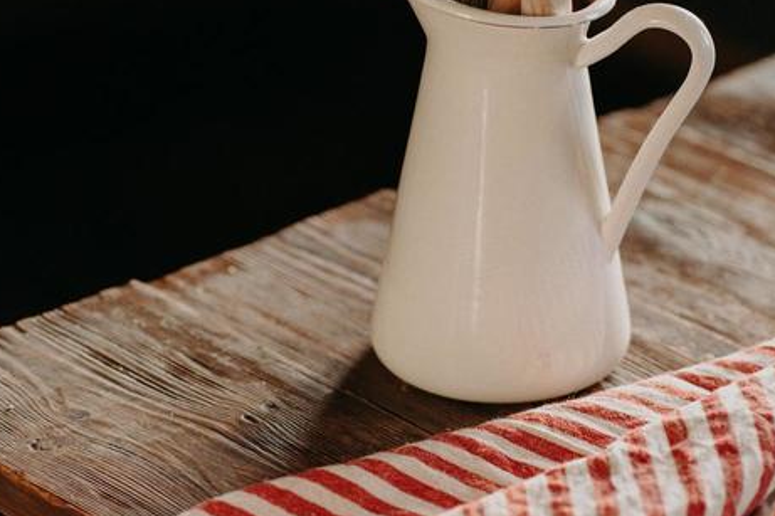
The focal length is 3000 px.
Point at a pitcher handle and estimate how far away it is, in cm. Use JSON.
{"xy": [669, 113], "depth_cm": 138.8}
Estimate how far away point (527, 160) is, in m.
1.37
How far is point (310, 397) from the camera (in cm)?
141.9
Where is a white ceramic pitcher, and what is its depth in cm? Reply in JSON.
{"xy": [513, 195], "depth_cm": 137.4}
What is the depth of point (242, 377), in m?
1.44
